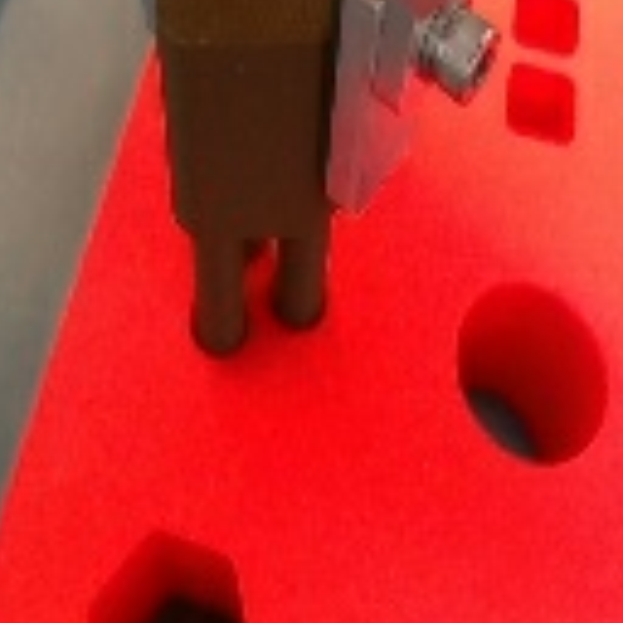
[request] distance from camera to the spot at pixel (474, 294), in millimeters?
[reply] 196
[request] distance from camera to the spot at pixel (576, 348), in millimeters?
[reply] 201
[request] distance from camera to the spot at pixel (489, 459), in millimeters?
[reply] 181
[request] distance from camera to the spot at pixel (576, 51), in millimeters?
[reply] 227
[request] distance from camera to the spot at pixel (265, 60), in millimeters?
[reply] 127
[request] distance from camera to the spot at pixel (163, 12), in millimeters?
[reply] 126
